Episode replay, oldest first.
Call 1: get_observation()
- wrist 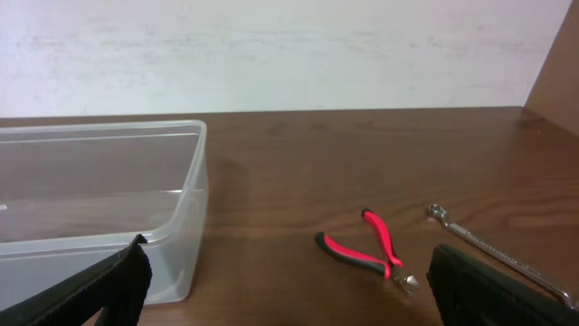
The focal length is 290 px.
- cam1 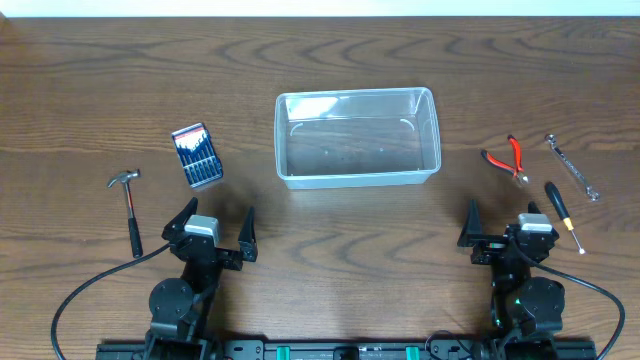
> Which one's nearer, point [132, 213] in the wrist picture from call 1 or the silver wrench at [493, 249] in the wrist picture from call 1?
Between point [132, 213] in the wrist picture from call 1 and the silver wrench at [493, 249] in the wrist picture from call 1, the one more in the foreground is the silver wrench at [493, 249] in the wrist picture from call 1.
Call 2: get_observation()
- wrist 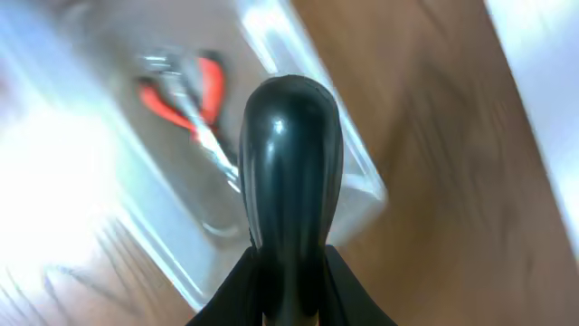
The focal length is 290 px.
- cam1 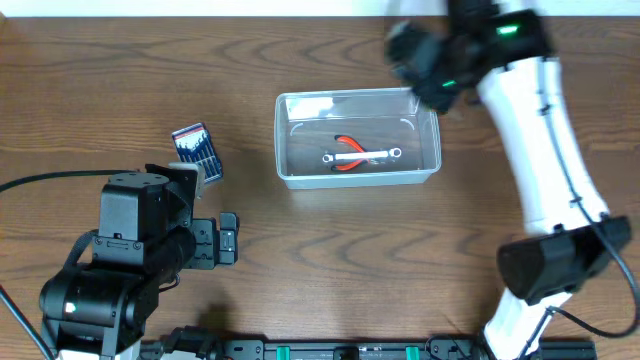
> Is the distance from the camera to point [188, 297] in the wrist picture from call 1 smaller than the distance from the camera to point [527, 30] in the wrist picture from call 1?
yes
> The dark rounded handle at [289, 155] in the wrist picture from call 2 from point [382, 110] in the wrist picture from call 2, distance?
The segment joining the dark rounded handle at [289, 155] in the wrist picture from call 2 and point [382, 110] in the wrist picture from call 2 has a length of 12.3 inches.
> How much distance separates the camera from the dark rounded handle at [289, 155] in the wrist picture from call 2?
The camera is separated from the dark rounded handle at [289, 155] in the wrist picture from call 2 by 2.4 inches.
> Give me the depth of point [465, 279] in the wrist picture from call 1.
Point [465, 279] in the wrist picture from call 1 has a depth from the camera of 3.0 inches.
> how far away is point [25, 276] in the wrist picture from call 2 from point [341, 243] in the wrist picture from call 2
Between point [341, 243] in the wrist picture from call 2 and point [25, 276] in the wrist picture from call 2, the distance is 13.4 inches.
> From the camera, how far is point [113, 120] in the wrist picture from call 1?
The photo places point [113, 120] in the wrist picture from call 1 at a depth of 22.3 inches.
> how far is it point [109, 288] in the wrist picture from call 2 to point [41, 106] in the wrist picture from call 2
The estimated distance from point [41, 106] in the wrist picture from call 2 to point [109, 288] in the wrist picture from call 2 is 7.8 inches.
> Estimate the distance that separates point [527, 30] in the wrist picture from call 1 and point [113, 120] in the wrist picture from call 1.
The distance of point [527, 30] in the wrist picture from call 1 from point [113, 120] in the wrist picture from call 1 is about 32.2 inches.
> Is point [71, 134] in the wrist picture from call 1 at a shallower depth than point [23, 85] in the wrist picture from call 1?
yes
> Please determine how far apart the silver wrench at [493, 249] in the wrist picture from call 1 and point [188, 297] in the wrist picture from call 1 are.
As the crow flies, the silver wrench at [493, 249] in the wrist picture from call 1 to point [188, 297] in the wrist picture from call 1 is 12.2 inches.
